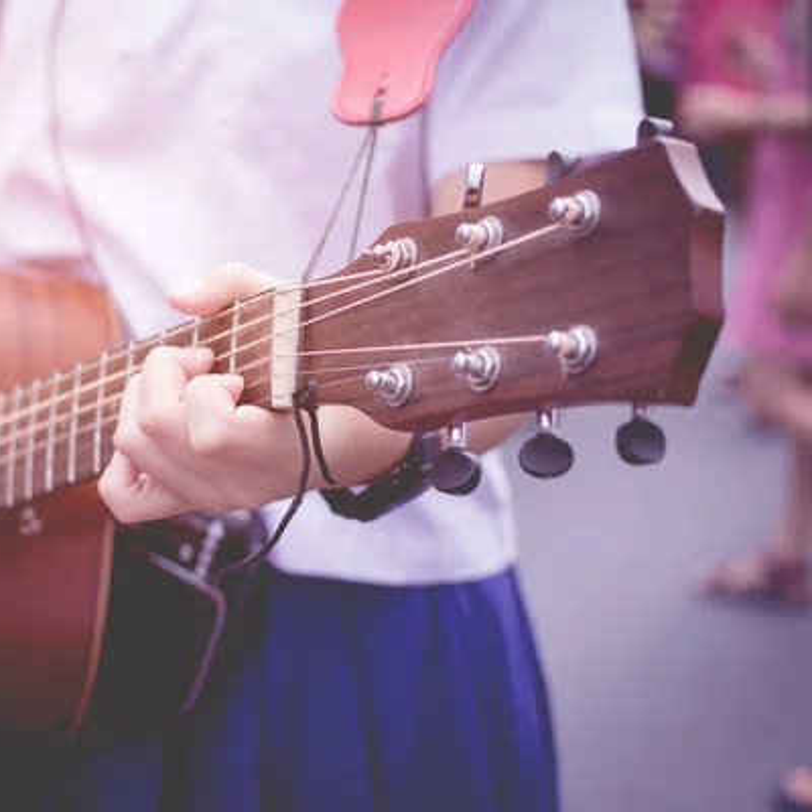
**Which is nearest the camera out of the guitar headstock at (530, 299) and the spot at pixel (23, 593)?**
The guitar headstock at (530, 299)

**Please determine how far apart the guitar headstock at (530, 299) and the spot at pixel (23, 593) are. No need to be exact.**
31 cm

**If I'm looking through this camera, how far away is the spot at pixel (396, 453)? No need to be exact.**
62 cm

